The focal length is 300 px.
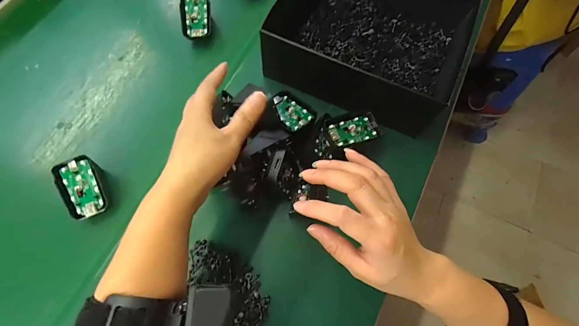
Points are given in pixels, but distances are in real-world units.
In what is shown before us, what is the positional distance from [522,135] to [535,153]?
80mm

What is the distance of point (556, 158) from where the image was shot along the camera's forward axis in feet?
3.647

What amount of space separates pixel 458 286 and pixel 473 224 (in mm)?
902

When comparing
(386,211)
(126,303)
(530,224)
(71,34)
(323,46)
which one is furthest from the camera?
(530,224)

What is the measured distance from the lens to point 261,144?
352 millimetres

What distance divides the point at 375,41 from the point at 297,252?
316 mm

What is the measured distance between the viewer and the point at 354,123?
0.366 m

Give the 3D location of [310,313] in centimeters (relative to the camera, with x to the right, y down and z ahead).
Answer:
(2.4, 17.2, 33.9)

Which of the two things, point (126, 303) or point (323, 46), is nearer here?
point (126, 303)

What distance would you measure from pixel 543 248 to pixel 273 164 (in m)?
1.114

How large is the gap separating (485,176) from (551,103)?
0.344 meters

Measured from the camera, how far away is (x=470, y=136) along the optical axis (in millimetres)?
1105

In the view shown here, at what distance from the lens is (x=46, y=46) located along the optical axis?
446 millimetres

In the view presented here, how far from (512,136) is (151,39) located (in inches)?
50.97

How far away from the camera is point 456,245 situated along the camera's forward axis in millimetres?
1016

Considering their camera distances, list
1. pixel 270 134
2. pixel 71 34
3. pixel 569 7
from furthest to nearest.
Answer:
pixel 569 7 → pixel 71 34 → pixel 270 134

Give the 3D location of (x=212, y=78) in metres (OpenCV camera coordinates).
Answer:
(-0.076, -0.083, 0.293)

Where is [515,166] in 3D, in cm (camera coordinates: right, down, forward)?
(83.0, 1.2, 109.1)

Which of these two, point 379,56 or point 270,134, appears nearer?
point 270,134

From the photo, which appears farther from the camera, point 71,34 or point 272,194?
point 71,34

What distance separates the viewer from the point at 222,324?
0.205 metres

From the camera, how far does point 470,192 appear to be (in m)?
1.067

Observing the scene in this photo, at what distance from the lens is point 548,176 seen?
1138 millimetres
